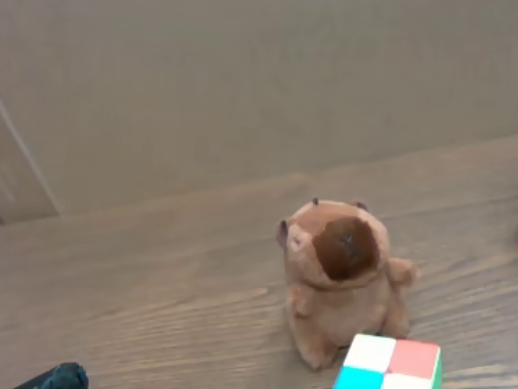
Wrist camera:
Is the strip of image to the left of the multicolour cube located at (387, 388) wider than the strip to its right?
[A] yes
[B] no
A

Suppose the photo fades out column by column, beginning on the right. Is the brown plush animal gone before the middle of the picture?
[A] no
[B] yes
B

